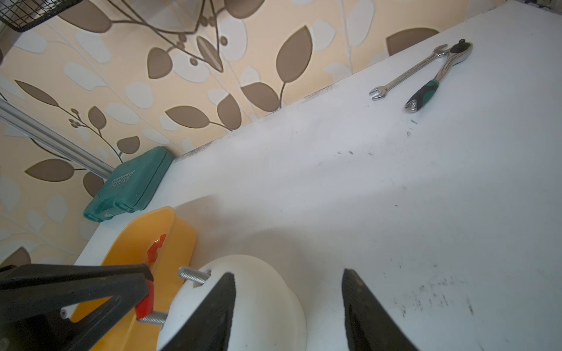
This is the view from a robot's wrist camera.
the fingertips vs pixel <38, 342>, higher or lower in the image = higher
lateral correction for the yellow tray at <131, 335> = left
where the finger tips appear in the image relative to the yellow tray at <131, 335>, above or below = above
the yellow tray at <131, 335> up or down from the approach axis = down
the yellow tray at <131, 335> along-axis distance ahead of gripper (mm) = 63
